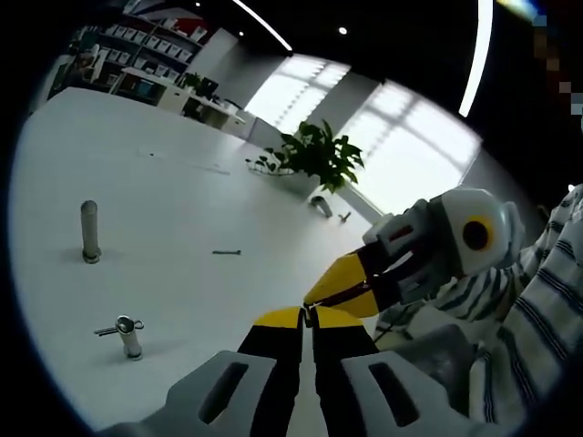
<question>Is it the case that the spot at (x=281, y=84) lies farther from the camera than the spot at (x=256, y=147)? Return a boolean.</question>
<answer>True</answer>
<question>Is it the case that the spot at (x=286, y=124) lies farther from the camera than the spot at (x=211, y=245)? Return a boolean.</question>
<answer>True</answer>
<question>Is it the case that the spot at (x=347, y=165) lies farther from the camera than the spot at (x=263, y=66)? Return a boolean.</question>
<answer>False</answer>
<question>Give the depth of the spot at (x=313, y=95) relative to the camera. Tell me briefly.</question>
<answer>It's about 9.1ft away.</answer>
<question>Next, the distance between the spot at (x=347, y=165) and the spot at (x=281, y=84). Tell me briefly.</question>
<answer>It's about 11.3ft.</answer>
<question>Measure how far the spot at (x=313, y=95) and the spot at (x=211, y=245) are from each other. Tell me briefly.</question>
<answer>About 11.0ft, straight-line.</answer>
